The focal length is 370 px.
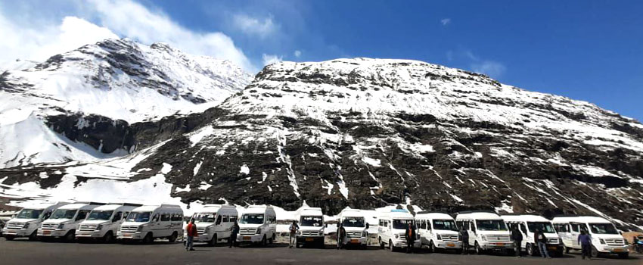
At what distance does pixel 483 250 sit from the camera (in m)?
25.3

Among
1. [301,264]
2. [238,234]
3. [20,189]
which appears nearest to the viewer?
[301,264]

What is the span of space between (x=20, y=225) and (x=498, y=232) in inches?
1346

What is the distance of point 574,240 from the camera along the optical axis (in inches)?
1038

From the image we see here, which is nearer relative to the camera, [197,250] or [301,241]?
[197,250]

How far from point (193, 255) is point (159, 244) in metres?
9.48

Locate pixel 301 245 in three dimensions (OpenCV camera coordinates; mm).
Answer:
(-1521, 8580, 28094)

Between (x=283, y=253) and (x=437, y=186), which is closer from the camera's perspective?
(x=283, y=253)

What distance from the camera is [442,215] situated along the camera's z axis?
89.7 ft

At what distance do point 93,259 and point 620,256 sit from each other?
3162 cm

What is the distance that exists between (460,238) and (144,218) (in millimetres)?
22688

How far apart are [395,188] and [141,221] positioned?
58.8m

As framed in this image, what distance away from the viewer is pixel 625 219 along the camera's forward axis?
68250 millimetres

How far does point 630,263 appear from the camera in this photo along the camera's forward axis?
67.7 ft

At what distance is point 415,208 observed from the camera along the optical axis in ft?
233

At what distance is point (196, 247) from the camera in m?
25.6

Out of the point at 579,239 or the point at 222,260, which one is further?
the point at 579,239

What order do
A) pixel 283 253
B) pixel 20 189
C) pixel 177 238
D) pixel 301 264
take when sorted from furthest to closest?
pixel 20 189
pixel 177 238
pixel 283 253
pixel 301 264

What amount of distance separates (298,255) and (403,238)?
26.5ft

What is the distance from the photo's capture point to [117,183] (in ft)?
253

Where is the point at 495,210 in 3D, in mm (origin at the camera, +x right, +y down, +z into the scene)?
(32254, 14343, 68500)

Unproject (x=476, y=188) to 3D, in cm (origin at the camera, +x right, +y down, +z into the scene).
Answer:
(3230, 1161, 7731)

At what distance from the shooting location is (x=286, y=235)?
4109 cm
